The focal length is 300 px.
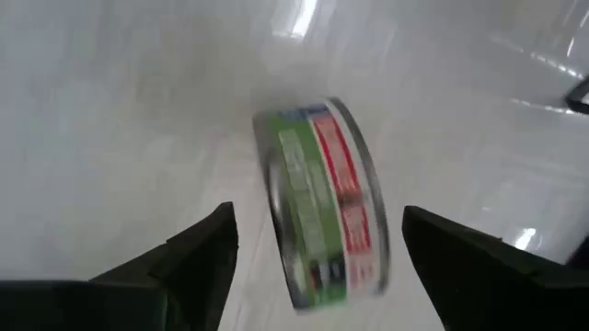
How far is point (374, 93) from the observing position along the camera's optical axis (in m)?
0.166

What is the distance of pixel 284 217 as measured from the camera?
90mm

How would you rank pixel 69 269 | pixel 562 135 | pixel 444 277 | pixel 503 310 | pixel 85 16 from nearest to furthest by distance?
pixel 503 310 < pixel 444 277 < pixel 85 16 < pixel 69 269 < pixel 562 135

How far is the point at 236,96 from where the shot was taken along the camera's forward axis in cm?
15.1

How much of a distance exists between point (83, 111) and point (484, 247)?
168 mm

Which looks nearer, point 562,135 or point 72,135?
point 72,135

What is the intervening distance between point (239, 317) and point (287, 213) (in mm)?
151

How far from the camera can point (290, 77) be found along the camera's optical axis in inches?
6.04

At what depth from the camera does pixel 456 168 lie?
0.649 ft

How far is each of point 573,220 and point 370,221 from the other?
0.832 feet

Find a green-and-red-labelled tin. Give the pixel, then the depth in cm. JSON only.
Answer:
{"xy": [321, 202], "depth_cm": 8.9}

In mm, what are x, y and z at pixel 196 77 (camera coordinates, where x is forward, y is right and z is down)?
(144, -50, -43)

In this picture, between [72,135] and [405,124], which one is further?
[405,124]

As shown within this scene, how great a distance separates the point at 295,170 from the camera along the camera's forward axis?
0.090 meters

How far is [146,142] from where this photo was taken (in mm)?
150

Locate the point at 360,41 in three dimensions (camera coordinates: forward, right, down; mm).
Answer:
(154, 32, -65)

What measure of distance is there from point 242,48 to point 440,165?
0.142 metres

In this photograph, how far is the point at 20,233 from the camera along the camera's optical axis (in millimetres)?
153
